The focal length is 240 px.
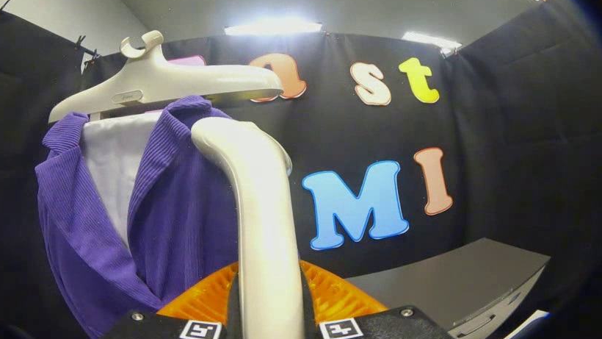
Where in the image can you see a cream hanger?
(174, 82)

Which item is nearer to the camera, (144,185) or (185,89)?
(144,185)

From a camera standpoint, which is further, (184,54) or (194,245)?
(184,54)

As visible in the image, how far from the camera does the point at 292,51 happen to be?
862mm

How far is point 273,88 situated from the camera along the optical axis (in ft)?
0.946

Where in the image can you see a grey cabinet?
[468,288]

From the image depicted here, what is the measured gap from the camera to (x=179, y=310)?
74 mm

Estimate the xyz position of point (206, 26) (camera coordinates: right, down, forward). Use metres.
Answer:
(-1.127, -2.058, 2.349)

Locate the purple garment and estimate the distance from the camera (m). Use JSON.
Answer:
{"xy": [167, 215], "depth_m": 0.208}

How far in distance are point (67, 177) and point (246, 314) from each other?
258 mm

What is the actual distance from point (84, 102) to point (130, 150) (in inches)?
6.10

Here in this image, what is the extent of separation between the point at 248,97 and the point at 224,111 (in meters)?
0.540

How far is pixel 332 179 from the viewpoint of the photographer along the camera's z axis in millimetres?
789

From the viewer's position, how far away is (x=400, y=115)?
2.910 ft

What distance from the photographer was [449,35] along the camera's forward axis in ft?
8.509

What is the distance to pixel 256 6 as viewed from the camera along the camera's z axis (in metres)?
2.137

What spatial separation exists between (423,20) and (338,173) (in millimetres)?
3206

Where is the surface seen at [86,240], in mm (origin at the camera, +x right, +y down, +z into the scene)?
(-229, 96, 174)

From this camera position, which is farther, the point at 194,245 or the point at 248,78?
the point at 248,78

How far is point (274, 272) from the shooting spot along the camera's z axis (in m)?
0.102
